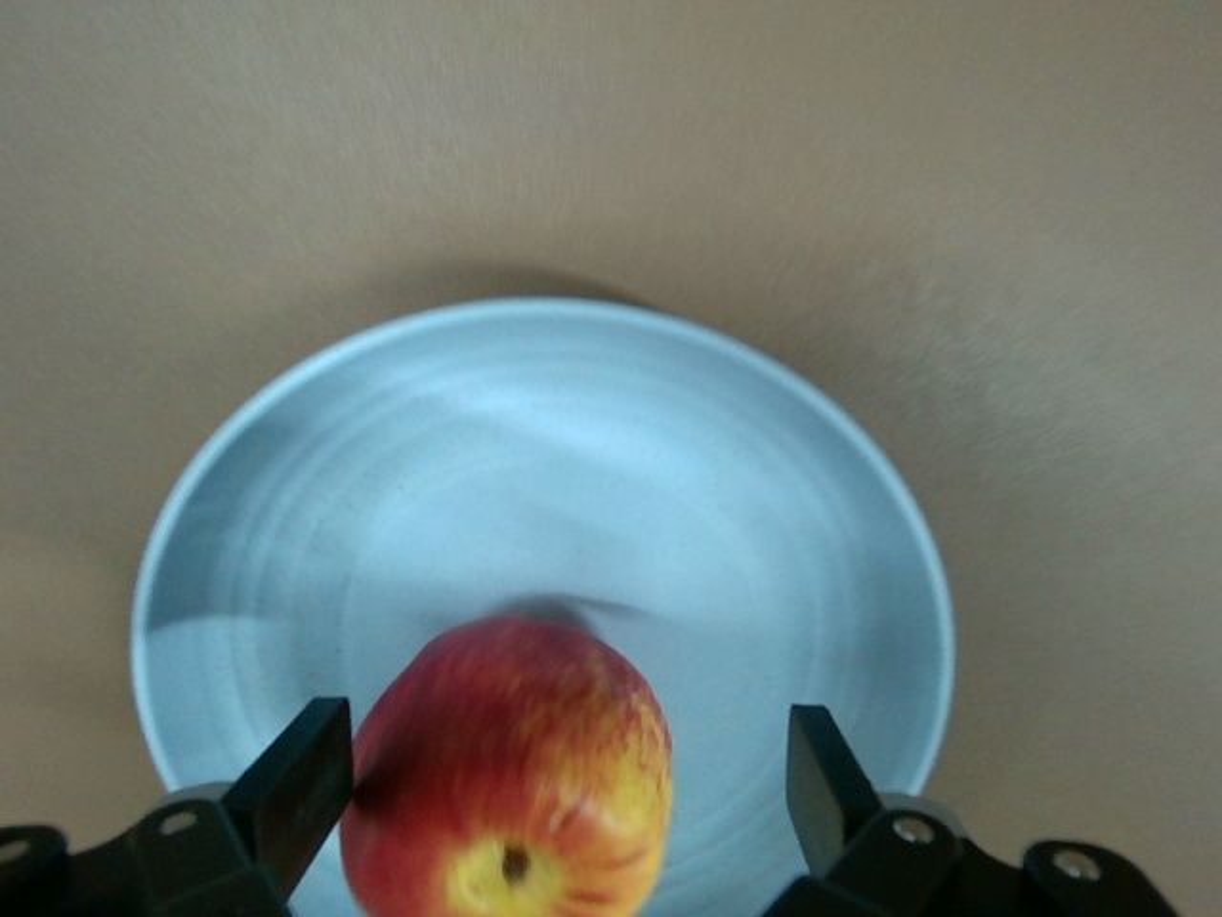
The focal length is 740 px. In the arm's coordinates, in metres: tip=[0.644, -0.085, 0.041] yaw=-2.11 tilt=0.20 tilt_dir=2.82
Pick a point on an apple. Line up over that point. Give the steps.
Apple: at (516, 791)
Where the gripper would land: (570, 746)
Error right in the image ≈ -0.008 m
Error up in the image ≈ 0.016 m, ignoring height (the point only appears below the landing spot because of the viewpoint)
Image right, in the arm's axes = (cos(yaw), sin(yaw)) = (cos(-2.11), sin(-2.11)) = (-0.513, -0.858)
Image up, in the arm's axes = (-sin(yaw), cos(yaw)) = (0.858, -0.513)
Move = error right × image right + error up × image up = -0.008 × (-0.513, -0.858) + 0.016 × (0.858, -0.513) = (0.018, -0.001) m
New position = tip + move = (0.644, -0.085) + (0.018, -0.001) = (0.662, -0.086) m
Length of the move = √(0.018² + (-0.001)²) = 0.018 m
Lined up to begin with (within 0.02 m)? 0.018 < 0.02, so yes
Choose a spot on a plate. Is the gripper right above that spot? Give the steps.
Plate: at (604, 459)
Where the gripper would land: (570, 746)
Error right in the image ≈ 0.009 m
Error up in the image ≈ 0.057 m
Image right, in the arm's axes = (cos(yaw), sin(yaw)) = (cos(-2.11), sin(-2.11)) = (-0.513, -0.858)
Image up, in the arm's axes = (-sin(yaw), cos(yaw)) = (0.858, -0.513)
Move = error right × image right + error up × image up = 0.009 × (-0.513, -0.858) + 0.057 × (0.858, -0.513) = (0.044, -0.037) m
New position = tip + move = (0.644, -0.085) + (0.044, -0.037) = (0.688, -0.122) m
Length of the move = √(0.044² + (-0.037)²) = 0.057 m
Lined up (within 0.02 m)? 0.057 ≥ 0.02, so no
